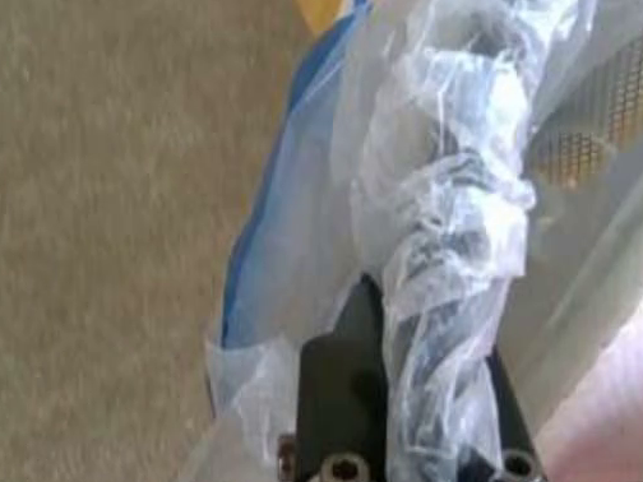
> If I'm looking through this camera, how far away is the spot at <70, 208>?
~476 mm
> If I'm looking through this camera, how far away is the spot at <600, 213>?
~172 mm
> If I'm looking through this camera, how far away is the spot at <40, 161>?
~484 mm
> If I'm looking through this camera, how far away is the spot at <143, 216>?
~494 mm
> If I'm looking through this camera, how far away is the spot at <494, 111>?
~114 mm
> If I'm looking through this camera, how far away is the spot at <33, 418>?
~404 mm
